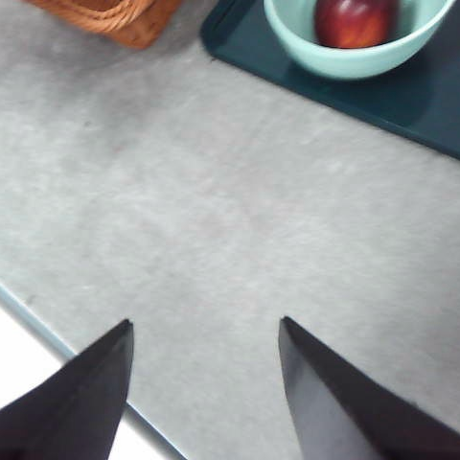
Relative to the dark tray near <440, 100>, is the camera's pointing error a rightward one?
Answer:
no
Laying a cloth over one half of the frame, left or right, which half leaves the part of the dark tray near <440, 100> uncovered?
Answer:
left
